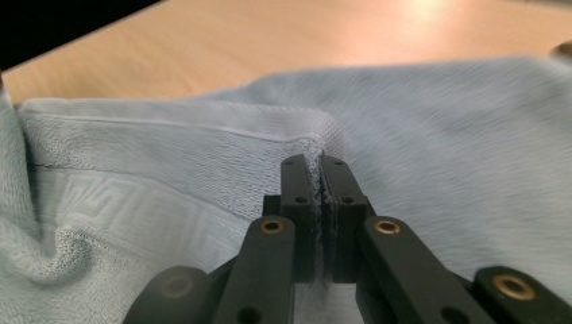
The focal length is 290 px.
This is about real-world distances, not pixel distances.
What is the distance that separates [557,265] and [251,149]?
185 millimetres

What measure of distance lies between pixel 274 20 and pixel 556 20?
1.086ft

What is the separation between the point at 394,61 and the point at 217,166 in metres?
0.238

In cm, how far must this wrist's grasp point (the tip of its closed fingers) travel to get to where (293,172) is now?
1.9

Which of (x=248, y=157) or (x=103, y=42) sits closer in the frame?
(x=248, y=157)

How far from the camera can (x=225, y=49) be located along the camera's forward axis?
0.385 meters

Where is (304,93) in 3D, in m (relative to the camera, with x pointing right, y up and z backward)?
(0.017, 0.063, -0.273)

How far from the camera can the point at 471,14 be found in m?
0.355

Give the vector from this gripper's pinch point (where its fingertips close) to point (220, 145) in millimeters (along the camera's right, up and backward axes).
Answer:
(-47, 16, -59)

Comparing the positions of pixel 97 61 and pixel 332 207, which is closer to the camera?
pixel 332 207

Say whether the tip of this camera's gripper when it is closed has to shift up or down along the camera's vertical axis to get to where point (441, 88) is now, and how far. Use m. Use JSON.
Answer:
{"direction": "up", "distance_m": 0.070}

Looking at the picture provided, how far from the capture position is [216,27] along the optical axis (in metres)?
0.434

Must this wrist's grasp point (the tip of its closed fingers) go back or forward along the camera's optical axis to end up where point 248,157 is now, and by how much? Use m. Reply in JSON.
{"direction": "forward", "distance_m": 0.049}

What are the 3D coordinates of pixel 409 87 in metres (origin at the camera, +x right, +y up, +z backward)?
(0.110, 0.066, -0.261)

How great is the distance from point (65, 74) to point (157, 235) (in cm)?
38.2

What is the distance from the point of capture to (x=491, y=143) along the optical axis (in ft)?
0.725

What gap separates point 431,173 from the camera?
0.710 ft

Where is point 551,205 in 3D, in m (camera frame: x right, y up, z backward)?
(0.171, -0.028, -0.187)

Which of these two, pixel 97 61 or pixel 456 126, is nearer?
pixel 456 126

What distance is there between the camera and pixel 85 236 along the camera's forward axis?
17.5cm

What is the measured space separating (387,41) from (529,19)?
0.515 ft

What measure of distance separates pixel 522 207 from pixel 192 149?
0.216 m

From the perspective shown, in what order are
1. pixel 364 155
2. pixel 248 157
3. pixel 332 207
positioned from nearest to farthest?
pixel 332 207 < pixel 248 157 < pixel 364 155

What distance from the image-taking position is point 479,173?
0.686 ft

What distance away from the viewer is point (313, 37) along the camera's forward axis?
14.69 inches

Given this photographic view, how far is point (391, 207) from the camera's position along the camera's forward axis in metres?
0.204

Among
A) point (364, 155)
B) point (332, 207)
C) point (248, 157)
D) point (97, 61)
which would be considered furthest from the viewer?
point (97, 61)
